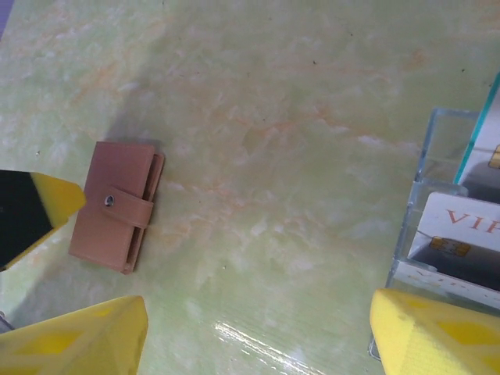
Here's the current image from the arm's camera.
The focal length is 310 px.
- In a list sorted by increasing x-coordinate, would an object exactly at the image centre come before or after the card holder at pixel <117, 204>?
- after
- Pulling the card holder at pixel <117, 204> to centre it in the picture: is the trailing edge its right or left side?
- left
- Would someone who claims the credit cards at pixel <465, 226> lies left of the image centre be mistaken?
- yes
